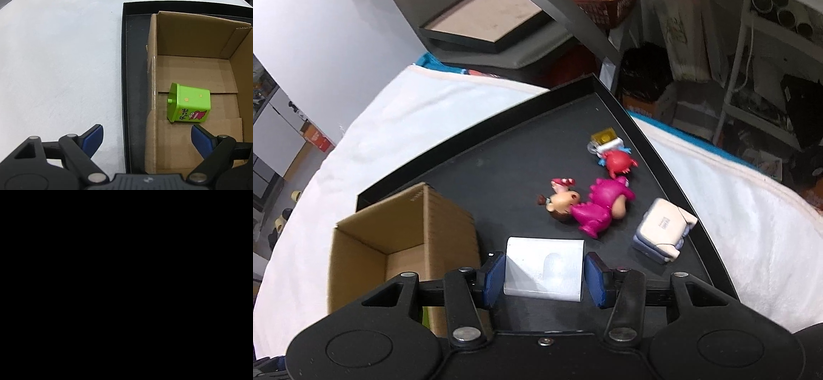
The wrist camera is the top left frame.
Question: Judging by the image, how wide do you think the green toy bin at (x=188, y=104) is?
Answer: approx. 6cm

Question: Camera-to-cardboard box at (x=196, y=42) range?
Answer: approx. 25cm

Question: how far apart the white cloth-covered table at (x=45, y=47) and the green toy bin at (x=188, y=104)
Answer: approx. 30cm

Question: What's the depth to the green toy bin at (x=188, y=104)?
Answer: approx. 20cm

